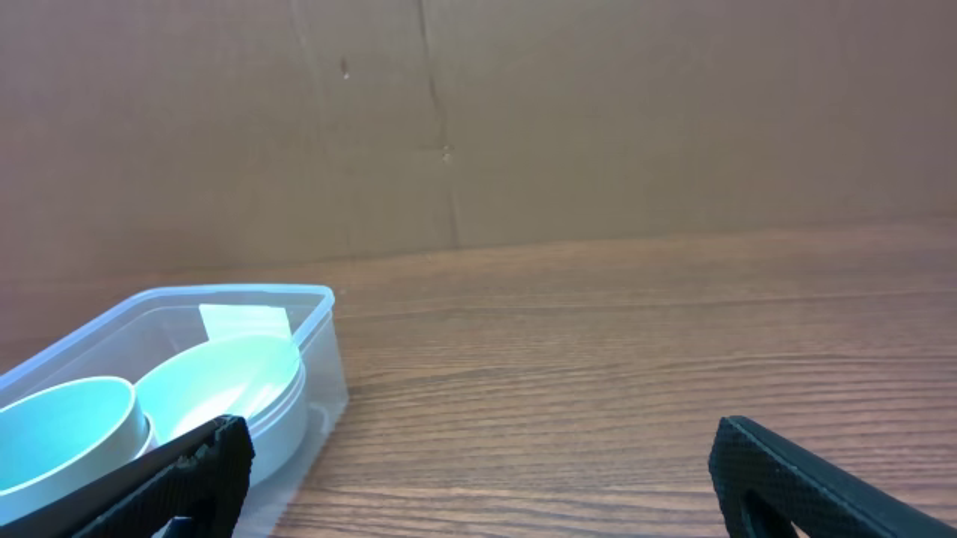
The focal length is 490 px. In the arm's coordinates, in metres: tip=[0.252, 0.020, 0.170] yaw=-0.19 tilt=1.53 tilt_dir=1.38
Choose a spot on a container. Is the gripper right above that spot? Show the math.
Container: at (171, 319)
Spot straight below the gripper: below the picture
Offset right in the picture ≈ -0.268 m
Offset up in the picture ≈ 0.266 m
Picture right, in the arm's axes = (cos(yaw), sin(yaw)) = (cos(-0.19), sin(-0.19)) = (0.982, -0.189)
Picture up, in the arm's axes = (-sin(yaw), cos(yaw)) = (0.189, 0.982)
Move = offset right · picture right + offset up · picture up = -0.268 · (0.982, -0.189) + 0.266 · (0.189, 0.982) = (-0.213, 0.312) m
Target = tip + move = (0.252, 0.020) + (-0.213, 0.312) = (0.039, 0.332) m
Length of the move = √((-0.213)² + 0.312²) = 0.378 m
Lined up (within 0.02 m)? 0.378 ≥ 0.02, so no
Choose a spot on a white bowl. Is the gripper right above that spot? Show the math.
White bowl: at (75, 432)
Spot straight below the gripper: below the picture
Offset right in the picture ≈ -0.217 m
Offset up in the picture ≈ 0.111 m
Picture right, in the arm's axes = (cos(yaw), sin(yaw)) = (cos(-0.19), sin(-0.19)) = (0.982, -0.189)
Picture up, in the arm's axes = (-sin(yaw), cos(yaw)) = (0.189, 0.982)
Move = offset right · picture right + offset up · picture up = -0.217 · (0.982, -0.189) + 0.111 · (0.189, 0.982) = (-0.192, 0.150) m
Target = tip + move = (0.252, 0.020) + (-0.192, 0.150) = (0.060, 0.170) m
Length of the move = √((-0.192)² + 0.150²) = 0.244 m
Lined up (within 0.02 m)? 0.244 ≥ 0.02, so no
